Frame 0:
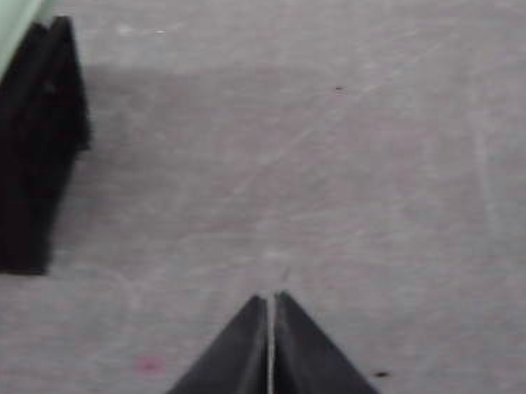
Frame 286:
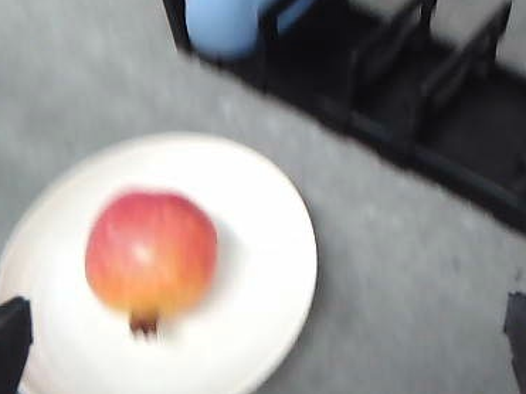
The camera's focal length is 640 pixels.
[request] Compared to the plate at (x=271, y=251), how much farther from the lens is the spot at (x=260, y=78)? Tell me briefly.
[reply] Roughly 0.083m farther from the camera.
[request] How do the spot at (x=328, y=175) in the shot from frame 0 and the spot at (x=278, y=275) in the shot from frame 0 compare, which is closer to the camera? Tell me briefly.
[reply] The spot at (x=278, y=275) in the shot from frame 0 sits closer.
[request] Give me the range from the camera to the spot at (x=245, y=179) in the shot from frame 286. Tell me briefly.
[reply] It's about 0.442m away.
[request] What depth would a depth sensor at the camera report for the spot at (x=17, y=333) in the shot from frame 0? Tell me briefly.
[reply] The spot at (x=17, y=333) in the shot from frame 0 sits about 0.269m away.
